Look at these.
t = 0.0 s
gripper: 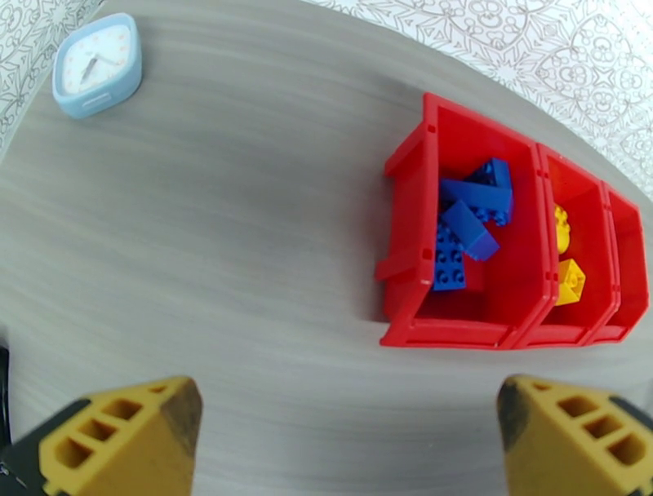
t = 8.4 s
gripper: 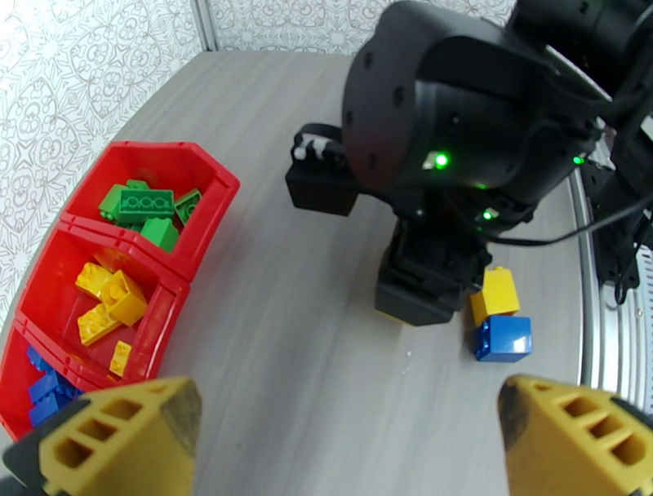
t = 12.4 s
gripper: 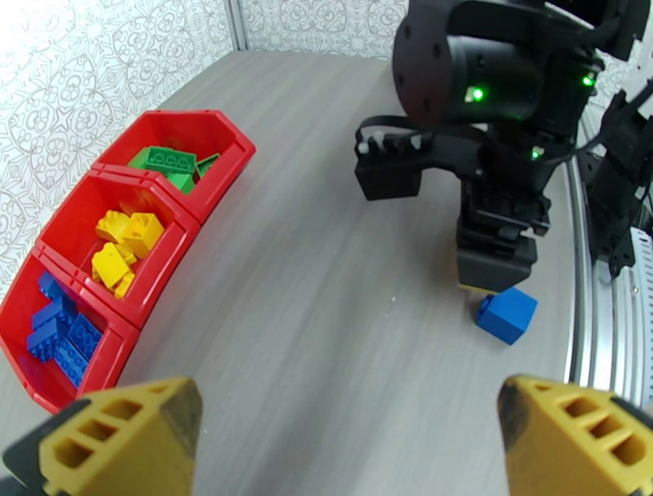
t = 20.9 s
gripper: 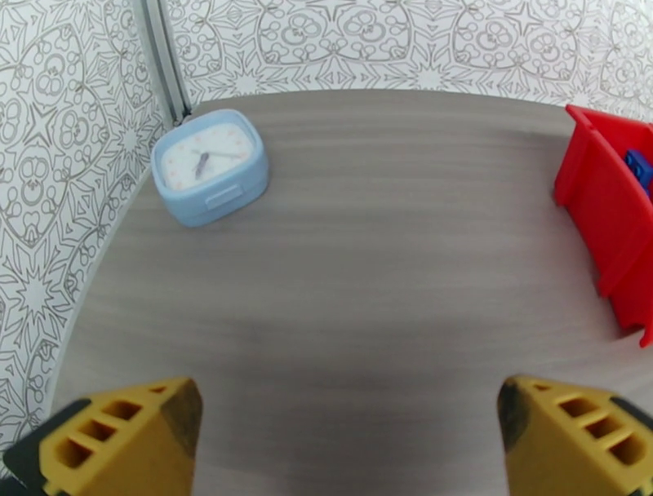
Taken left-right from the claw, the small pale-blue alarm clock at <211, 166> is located 10.2 cm to the left.
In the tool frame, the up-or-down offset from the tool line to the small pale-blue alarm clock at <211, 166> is 2.0 cm up.
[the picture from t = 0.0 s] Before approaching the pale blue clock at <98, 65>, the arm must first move 21.6 cm to the left and 12.5 cm up.
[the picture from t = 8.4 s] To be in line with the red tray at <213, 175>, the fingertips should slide 13.0 cm to the left.
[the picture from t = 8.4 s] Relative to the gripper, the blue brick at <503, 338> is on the right.
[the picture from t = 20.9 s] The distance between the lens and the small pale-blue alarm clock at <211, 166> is 24.6 cm.
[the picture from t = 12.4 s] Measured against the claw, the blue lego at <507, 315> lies right.
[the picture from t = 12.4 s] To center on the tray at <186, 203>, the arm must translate left.
